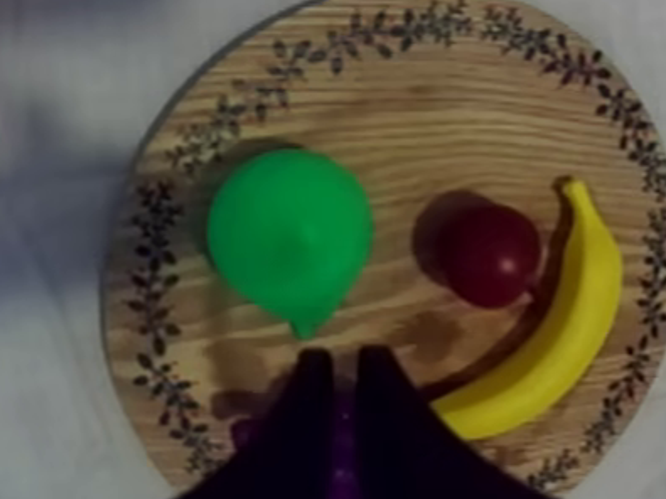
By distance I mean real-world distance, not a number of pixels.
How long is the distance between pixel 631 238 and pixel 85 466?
332 mm

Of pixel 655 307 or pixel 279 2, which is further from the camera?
pixel 655 307

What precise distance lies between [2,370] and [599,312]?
31.2cm

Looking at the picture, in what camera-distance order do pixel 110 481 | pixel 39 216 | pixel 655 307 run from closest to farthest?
pixel 39 216 → pixel 110 481 → pixel 655 307

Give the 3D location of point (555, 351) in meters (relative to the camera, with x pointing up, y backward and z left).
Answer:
(-0.054, -0.328, -0.117)

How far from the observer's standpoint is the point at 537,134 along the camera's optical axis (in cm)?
33.0

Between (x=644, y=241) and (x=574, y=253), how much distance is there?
0.196ft

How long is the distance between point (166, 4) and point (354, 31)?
9.0 cm

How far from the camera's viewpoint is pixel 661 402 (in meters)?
0.39

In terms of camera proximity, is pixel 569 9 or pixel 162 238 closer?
pixel 162 238

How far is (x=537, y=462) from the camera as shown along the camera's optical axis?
374 millimetres

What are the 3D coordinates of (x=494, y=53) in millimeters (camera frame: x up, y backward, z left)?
(99, -310, -81)

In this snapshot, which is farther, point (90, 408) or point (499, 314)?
point (499, 314)

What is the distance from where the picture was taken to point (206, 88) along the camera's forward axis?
28.7cm

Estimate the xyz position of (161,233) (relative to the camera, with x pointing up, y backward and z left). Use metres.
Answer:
(0.008, -0.299, 0.081)

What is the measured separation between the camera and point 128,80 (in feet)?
0.94

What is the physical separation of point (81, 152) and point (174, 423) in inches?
5.63

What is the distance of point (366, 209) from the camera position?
277 millimetres

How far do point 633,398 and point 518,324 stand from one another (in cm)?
10.3

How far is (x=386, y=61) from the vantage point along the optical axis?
0.30 metres

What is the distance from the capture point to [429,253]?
33.5 cm

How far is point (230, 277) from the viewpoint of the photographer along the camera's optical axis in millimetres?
278

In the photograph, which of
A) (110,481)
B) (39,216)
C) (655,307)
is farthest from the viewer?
(655,307)
